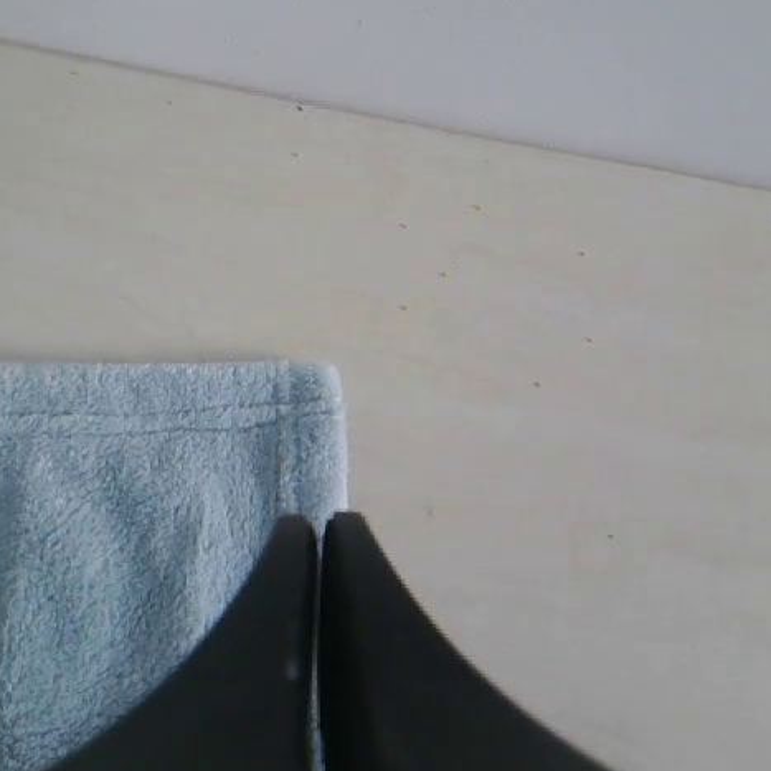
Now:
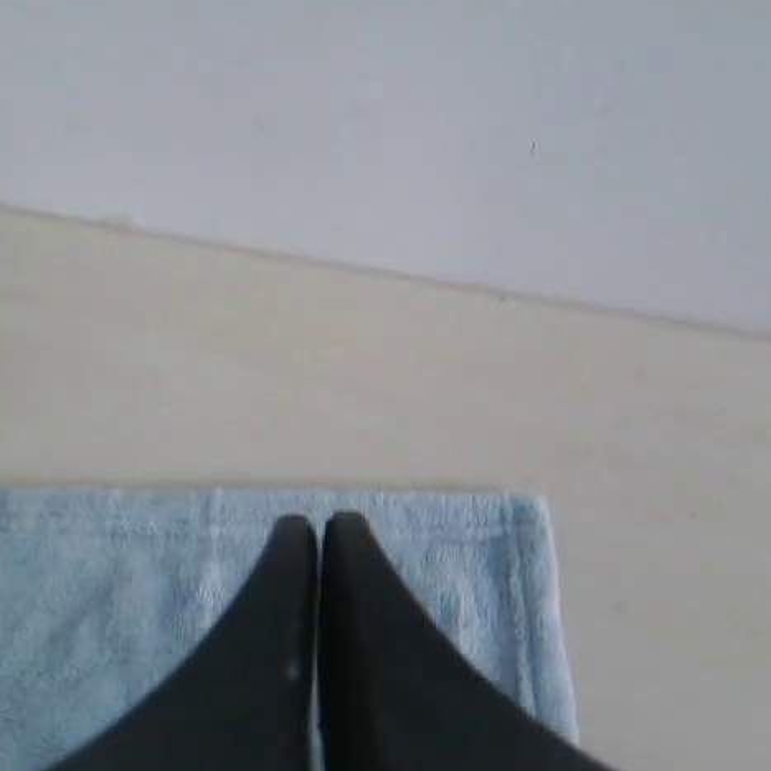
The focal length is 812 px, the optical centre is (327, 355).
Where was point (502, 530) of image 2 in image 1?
[275, 412]
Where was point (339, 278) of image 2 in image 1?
[57, 57]
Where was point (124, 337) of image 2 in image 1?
out of view
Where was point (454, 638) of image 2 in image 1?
[192, 567]
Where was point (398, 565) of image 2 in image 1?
[121, 469]
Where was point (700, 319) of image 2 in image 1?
[554, 128]
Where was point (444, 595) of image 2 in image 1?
[182, 505]
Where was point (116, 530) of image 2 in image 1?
out of view
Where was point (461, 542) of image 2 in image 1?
[214, 430]
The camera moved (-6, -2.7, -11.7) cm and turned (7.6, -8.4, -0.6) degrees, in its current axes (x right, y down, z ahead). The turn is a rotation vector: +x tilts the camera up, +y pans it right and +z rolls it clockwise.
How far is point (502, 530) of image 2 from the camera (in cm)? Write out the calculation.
Same point in image 1: (275, 412)
Lens distortion: small
Without the rotation = (275, 412) rotated by (-7.6, 8.4, 0.6) degrees = (393, 522)
Disparity in x = 393 - 502 = -109 px
Pixels from centre = 393 - 327 = 66 px
Depth = (focal length × move right - pixels from centre × move ahead) / disparity = (812 × (-6) - 66 × (-11.7)) / (-109) = (-4872 - (-772.2)) / (-109) = -4099.8 / (-109) = 37.6 cm
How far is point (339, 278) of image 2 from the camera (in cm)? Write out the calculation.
Same point in image 1: (57, 57)
Lens distortion: small
Without the rotation = (57, 57) rotated by (-7.6, 8.4, 0.6) degrees = (194, 181)
Disparity in x = 194 - 339 = -145 px
Pixels from centre = 194 - 327 = -133 px
Depth = (focal length × move right - pixels from centre × move ahead) / disparity = (812 × (-6) - (-133) × (-11.7)) / (-145) = (-4872 - 1556.1) / (-145) = -6428.1 / (-145) = 44.3 cm
